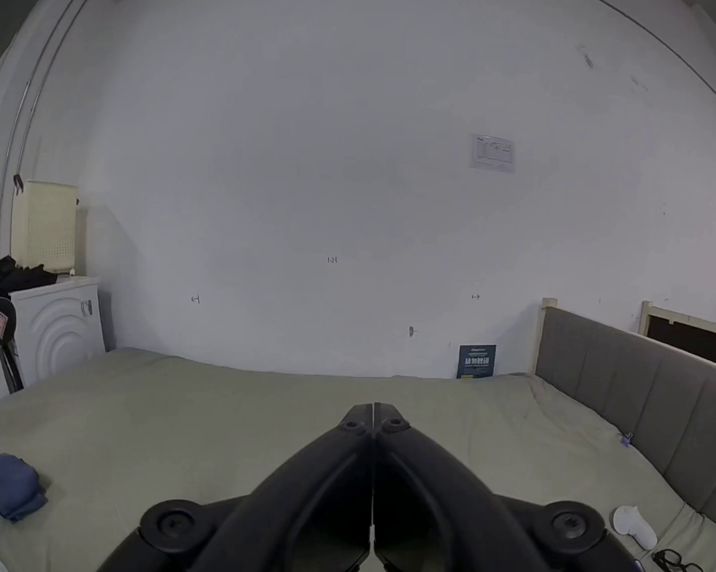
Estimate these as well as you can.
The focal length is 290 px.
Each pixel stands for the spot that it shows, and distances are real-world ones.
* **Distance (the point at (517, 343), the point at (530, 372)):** 0.153 meters
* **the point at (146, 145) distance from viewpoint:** 1.125 meters
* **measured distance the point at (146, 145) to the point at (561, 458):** 2.089 meters
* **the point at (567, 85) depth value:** 1.002 meters
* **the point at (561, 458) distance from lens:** 0.510 meters
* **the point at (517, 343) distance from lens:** 1.151 meters
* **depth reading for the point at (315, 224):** 1.135 meters
